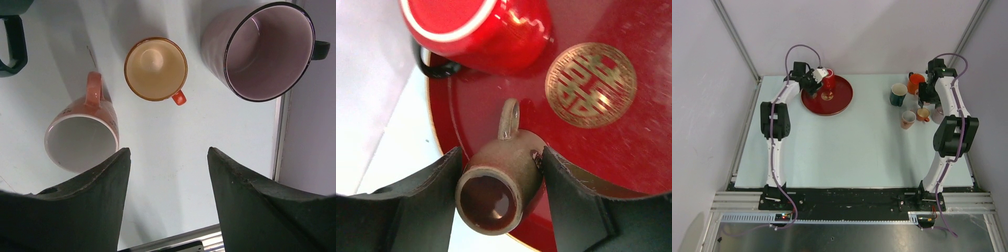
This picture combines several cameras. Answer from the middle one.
The axial distance from the jaws to the red mug at pixel (509, 36) is 4.5 cm.
Straight-line range from the fingertips to the small brown mug at pixel (504, 168): 4.1 cm.
To be in line with the red mug at pixel (509, 36), the fingertips should slide 0.4 cm to the right.
